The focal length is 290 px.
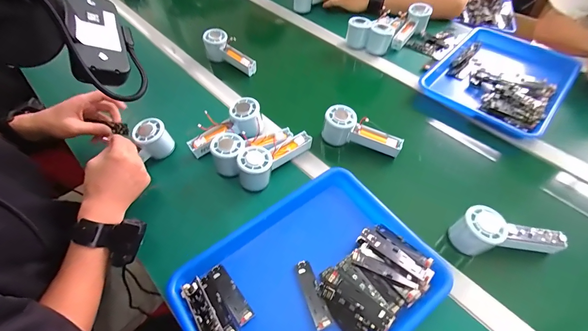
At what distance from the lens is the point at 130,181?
0.459m

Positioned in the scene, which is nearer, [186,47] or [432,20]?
[432,20]

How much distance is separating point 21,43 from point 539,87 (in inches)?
33.85

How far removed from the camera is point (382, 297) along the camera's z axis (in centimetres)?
39.3

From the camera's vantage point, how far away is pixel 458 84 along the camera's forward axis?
0.683m

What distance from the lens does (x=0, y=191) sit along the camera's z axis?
379 millimetres

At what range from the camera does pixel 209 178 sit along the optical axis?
1.775ft

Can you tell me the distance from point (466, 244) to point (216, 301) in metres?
0.380

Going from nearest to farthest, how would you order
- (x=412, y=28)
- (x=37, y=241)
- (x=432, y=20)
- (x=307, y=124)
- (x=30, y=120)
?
(x=37, y=241) < (x=30, y=120) < (x=412, y=28) < (x=432, y=20) < (x=307, y=124)

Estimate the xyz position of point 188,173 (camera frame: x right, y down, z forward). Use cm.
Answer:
(-19.8, 1.5, 55.0)

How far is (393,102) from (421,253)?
3.053ft

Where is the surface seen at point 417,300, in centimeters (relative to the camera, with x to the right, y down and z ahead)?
(16.6, 18.1, 39.5)

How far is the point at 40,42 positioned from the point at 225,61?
510 millimetres

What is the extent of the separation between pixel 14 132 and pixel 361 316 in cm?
63.9

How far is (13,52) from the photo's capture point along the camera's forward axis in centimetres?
27.6

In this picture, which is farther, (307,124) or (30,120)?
(307,124)

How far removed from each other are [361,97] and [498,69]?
55.2 cm

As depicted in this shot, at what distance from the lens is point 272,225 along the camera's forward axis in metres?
0.472

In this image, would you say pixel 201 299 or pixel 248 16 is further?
pixel 248 16

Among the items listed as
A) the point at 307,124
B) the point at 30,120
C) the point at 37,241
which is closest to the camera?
the point at 37,241

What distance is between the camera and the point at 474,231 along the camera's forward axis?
41.2cm

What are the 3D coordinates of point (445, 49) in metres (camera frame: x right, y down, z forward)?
(0.389, -0.297, 0.753)

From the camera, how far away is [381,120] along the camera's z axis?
4.143 ft
